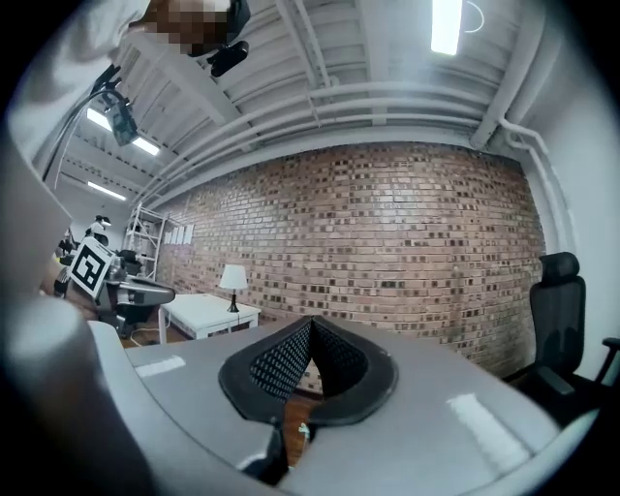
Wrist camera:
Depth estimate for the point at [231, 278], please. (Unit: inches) 39.0 inches, roughly.
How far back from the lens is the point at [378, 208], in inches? Close to 43.0 inches.
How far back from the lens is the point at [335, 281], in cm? 107.6 centimetres from the camera.
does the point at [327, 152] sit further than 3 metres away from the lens No.
